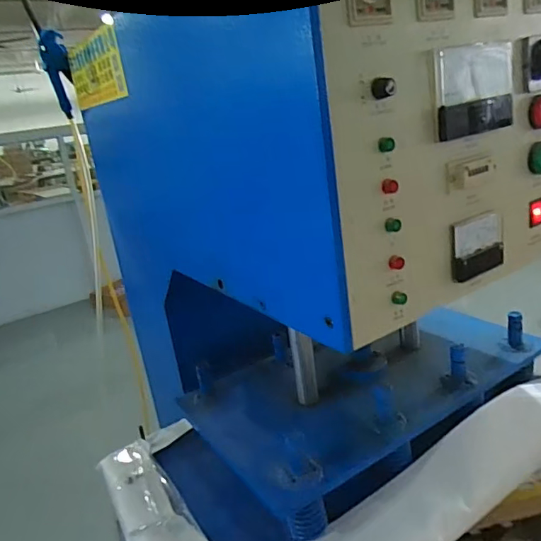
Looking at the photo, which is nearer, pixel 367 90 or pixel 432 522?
pixel 367 90

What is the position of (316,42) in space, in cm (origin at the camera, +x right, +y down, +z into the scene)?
(3.4, -16.8, 36.6)

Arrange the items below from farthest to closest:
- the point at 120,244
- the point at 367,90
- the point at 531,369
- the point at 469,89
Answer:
the point at 120,244 → the point at 531,369 → the point at 469,89 → the point at 367,90

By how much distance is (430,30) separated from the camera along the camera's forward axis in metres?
0.429

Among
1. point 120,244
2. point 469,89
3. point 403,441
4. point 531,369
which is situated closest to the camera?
point 469,89

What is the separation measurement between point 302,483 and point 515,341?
15.64 inches

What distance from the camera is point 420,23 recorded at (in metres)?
0.421

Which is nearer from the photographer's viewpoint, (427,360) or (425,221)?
(425,221)

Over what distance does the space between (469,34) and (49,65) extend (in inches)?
30.23

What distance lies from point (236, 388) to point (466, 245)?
1.355 feet

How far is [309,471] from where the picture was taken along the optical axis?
21.85 inches

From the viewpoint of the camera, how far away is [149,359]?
1.114m

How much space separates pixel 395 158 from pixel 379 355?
1.240 ft

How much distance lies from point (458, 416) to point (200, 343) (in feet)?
1.346

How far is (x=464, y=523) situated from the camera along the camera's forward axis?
0.559 meters

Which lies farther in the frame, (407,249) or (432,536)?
(432,536)

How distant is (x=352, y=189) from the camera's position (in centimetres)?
41.3

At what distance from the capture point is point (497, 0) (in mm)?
463

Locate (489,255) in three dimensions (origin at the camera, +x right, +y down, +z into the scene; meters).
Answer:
(0.228, -0.015, 0.517)

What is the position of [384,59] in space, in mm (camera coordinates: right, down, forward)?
(93, -173, 408)

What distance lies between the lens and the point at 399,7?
15.92 inches

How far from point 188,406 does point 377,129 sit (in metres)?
0.474

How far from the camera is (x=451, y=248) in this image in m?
0.492
